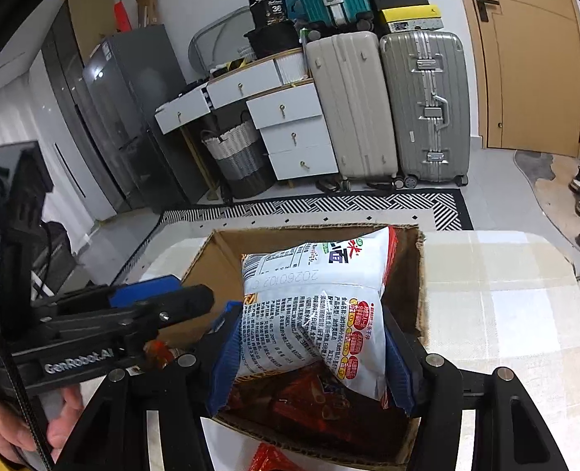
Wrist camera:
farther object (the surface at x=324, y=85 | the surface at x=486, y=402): surface at x=324, y=85
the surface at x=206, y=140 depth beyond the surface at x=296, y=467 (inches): 46.9
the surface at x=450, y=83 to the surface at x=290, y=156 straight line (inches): 32.8
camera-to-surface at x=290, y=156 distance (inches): 49.4
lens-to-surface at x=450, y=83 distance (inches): 27.7
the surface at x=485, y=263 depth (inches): 8.7
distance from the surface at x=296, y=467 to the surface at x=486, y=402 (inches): 6.9
